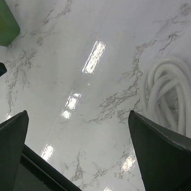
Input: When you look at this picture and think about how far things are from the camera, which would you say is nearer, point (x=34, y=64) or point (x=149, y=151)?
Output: point (x=149, y=151)
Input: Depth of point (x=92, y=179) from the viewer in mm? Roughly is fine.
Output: 270 mm
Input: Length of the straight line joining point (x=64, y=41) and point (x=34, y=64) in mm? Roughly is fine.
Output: 63 mm
